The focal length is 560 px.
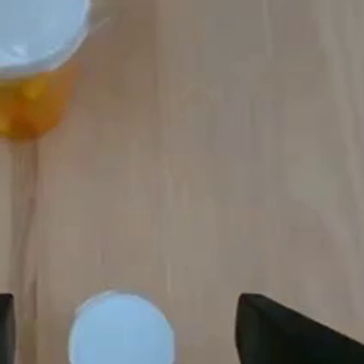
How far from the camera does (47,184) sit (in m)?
0.20

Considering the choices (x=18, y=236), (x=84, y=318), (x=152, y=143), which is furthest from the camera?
(x=152, y=143)

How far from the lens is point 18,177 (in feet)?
0.65

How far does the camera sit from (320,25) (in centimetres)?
24.1

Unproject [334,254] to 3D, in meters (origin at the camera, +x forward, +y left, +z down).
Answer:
(0.217, -0.054, 0.027)

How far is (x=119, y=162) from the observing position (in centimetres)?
20.8

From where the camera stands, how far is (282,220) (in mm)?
216

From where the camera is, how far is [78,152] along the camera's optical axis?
8.09 inches

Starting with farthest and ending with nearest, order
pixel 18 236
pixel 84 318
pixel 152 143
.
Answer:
pixel 152 143 > pixel 18 236 > pixel 84 318

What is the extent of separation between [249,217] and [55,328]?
0.268 feet

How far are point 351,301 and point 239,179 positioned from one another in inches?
2.33

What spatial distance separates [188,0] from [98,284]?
11.9cm

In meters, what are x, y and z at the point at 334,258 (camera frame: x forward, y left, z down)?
(0.216, -0.054, 0.028)

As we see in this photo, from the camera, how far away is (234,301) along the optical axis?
0.668ft

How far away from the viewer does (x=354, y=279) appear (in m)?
0.22

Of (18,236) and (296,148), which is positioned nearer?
(18,236)

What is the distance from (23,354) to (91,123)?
0.291 ft

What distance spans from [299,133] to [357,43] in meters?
0.05

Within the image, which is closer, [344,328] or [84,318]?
[84,318]

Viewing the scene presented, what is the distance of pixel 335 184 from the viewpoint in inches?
8.83

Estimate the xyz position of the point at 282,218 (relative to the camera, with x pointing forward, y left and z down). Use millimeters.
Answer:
(216, -36, 14)

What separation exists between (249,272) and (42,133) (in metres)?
0.09
